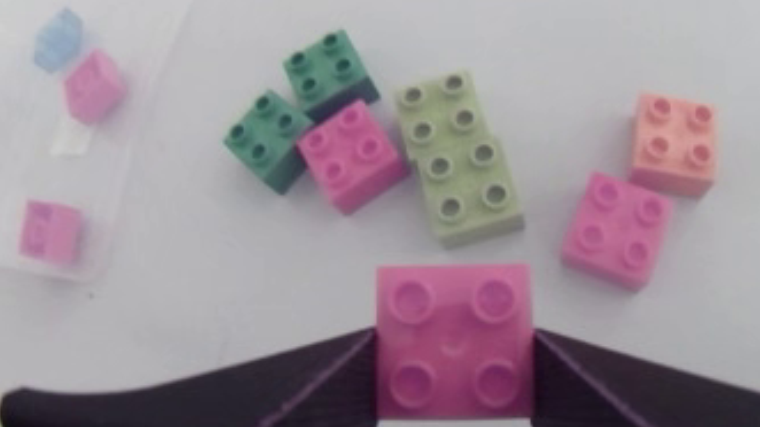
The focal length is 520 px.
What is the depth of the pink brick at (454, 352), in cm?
9.9
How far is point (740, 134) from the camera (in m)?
0.191
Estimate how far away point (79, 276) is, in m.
0.220
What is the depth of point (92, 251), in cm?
22.3
